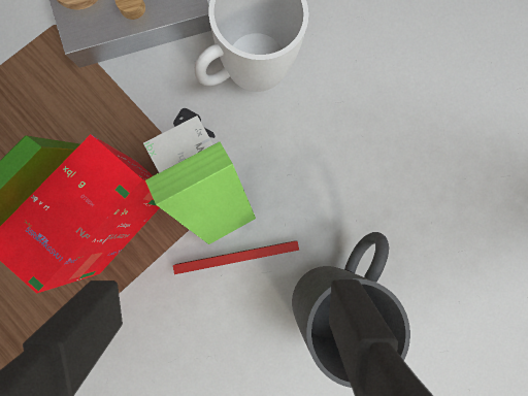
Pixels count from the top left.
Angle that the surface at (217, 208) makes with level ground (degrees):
73 degrees
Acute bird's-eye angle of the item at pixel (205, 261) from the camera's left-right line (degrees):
11 degrees
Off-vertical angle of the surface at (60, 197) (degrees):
90 degrees
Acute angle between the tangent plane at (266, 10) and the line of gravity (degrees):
7 degrees
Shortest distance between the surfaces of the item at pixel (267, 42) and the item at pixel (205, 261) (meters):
0.15 m
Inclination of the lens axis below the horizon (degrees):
84 degrees
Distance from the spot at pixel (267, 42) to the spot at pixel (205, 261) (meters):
0.23 m
